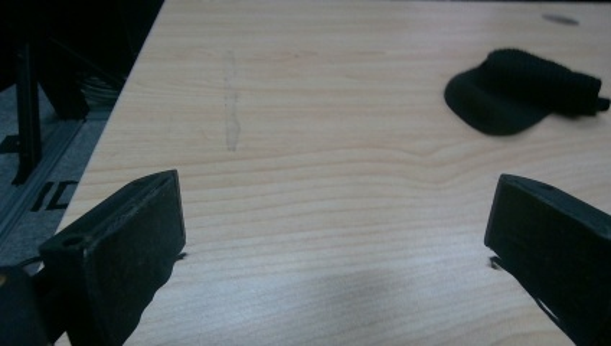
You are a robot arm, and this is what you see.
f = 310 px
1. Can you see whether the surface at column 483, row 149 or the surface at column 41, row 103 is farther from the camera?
The surface at column 41, row 103
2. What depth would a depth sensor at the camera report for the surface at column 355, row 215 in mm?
Roughly 162mm
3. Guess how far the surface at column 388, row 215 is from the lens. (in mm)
Roughly 163mm
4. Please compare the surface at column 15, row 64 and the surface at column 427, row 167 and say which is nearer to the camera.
The surface at column 427, row 167
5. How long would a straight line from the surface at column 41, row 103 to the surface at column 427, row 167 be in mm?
Roughly 1516mm
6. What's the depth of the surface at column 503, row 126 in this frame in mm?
Roughly 224mm
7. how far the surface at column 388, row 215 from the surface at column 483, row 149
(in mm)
Roughly 98mm
